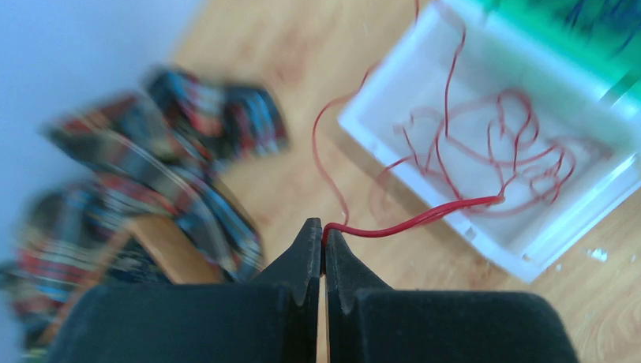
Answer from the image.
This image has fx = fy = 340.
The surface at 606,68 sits 19 cm from the camera.
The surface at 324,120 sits 35 cm from the camera.
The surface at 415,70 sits 27 cm from the camera.
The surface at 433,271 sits 30 cm from the camera.
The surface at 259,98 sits 36 cm from the camera.
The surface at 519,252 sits 24 cm from the camera.
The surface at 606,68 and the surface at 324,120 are 22 cm apart.
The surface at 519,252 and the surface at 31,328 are 57 cm apart.
